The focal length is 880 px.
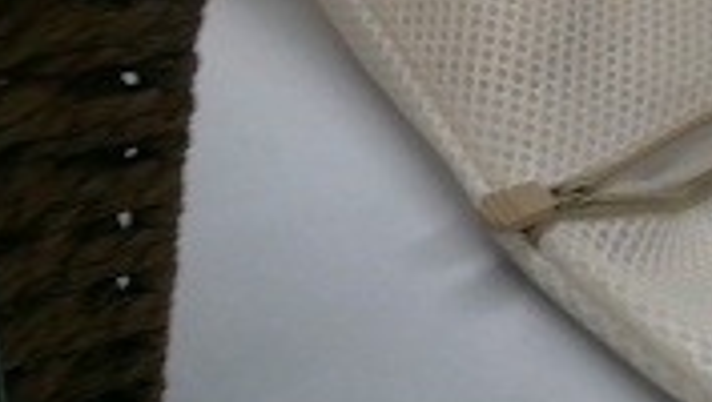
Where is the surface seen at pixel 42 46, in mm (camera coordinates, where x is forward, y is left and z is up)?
(92, 33, 16)

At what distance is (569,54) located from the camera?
0.236 metres

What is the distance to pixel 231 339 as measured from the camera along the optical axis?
175 millimetres

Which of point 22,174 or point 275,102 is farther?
point 275,102

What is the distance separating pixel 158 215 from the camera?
0.400 feet

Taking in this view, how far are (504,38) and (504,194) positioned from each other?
4.8 cm

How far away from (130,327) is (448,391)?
7.2 centimetres

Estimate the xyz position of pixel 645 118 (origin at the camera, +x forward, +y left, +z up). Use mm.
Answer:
(233, -76, 21)

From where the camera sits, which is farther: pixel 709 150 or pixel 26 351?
pixel 709 150

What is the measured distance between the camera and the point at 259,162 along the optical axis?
22.2cm

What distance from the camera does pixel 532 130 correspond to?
22.7 cm

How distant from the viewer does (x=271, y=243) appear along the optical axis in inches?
7.86

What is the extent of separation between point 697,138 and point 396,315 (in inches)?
4.14

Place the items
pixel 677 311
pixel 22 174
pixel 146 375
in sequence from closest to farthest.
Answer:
1. pixel 22 174
2. pixel 146 375
3. pixel 677 311

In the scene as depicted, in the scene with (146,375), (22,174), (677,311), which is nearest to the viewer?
(22,174)

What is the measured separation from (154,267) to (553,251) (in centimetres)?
10.6

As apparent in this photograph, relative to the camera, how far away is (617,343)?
0.188 metres

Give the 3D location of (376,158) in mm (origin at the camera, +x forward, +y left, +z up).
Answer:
(230, -5, 11)

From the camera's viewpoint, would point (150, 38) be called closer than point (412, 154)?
Yes

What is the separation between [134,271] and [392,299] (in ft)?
0.259

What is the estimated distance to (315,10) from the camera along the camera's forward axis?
284 millimetres

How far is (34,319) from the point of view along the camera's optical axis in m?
0.113

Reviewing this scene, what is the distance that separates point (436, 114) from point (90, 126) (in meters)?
0.142
